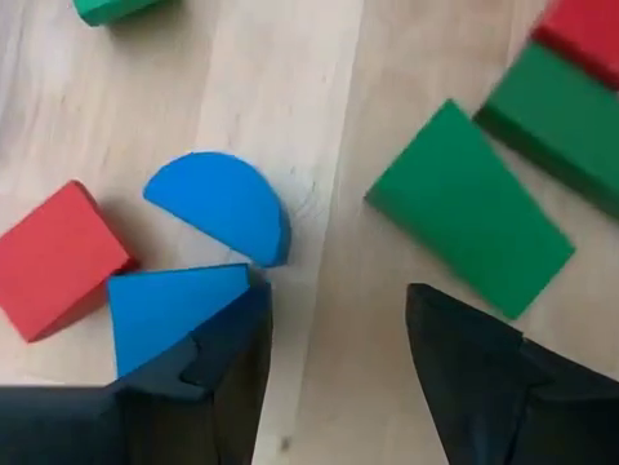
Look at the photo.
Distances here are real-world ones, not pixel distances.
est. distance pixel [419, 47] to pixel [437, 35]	0.7 cm
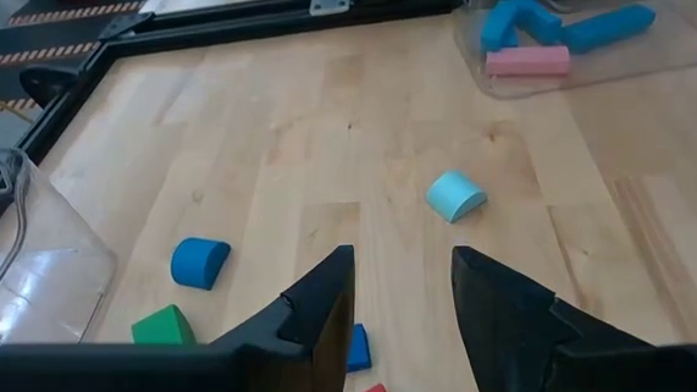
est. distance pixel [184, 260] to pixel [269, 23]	34.6 cm
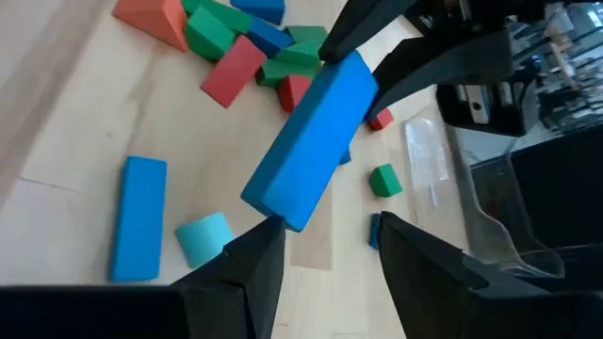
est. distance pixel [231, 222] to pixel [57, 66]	15.5 cm
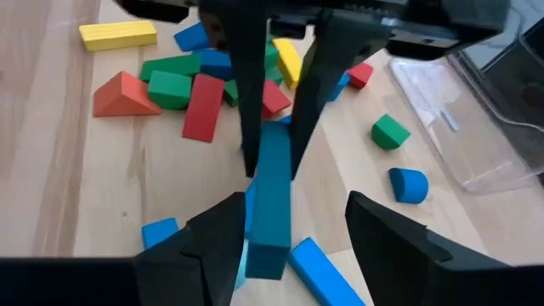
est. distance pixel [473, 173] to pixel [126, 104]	40.3 cm
